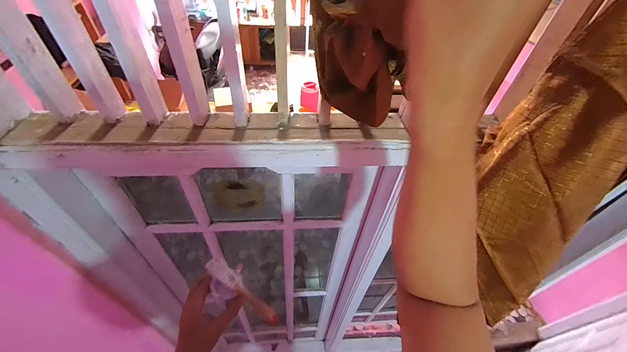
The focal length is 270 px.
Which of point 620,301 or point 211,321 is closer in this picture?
point 211,321

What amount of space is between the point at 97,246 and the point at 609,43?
93.3 centimetres

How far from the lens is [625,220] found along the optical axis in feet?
2.229

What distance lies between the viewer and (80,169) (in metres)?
0.476

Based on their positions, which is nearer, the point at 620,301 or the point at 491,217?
the point at 491,217

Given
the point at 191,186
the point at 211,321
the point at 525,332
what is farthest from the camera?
the point at 525,332

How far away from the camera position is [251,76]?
0.524 m

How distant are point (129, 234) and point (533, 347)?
252.9 cm

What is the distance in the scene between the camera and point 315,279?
7.050 feet

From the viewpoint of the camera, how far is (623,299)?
1.398m

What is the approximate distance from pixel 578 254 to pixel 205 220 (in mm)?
1084

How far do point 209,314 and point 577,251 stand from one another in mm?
1040

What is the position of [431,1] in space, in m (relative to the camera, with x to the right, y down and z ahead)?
(0.070, -0.103, 0.157)

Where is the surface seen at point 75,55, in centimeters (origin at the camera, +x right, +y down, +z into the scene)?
(-31.2, -15.8, 34.7)

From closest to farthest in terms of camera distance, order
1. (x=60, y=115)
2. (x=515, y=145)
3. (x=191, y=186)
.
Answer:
1. (x=515, y=145)
2. (x=60, y=115)
3. (x=191, y=186)

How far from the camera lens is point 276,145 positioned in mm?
404

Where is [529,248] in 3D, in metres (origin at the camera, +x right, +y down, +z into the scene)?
(0.295, 0.099, 0.363)

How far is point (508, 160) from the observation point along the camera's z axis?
1.055 ft

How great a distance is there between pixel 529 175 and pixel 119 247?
2.813ft

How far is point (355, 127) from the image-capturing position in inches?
17.47

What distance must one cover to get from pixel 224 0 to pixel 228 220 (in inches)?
19.72

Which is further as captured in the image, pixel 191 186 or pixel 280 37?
pixel 191 186

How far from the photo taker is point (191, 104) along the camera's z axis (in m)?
0.384
